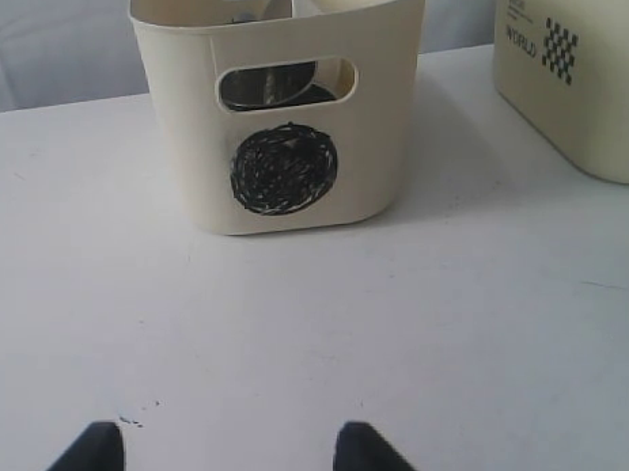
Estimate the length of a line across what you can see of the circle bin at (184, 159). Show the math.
Actual span ≈ 14.3 cm
Edges: (159, 116), (409, 116)
Span in the image = 409 − 159 = 250 px
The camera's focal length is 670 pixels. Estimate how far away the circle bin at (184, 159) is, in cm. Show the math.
Depth = focal length × actual span / span in the image = 670 × 14.3 / 250 = 38.3 cm
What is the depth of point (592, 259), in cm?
38.2
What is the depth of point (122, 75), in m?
0.684
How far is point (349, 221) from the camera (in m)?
0.429
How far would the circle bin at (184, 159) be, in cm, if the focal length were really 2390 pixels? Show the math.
Depth = focal length × actual span / span in the image = 2390 × 14.3 / 250 = 136.7 cm
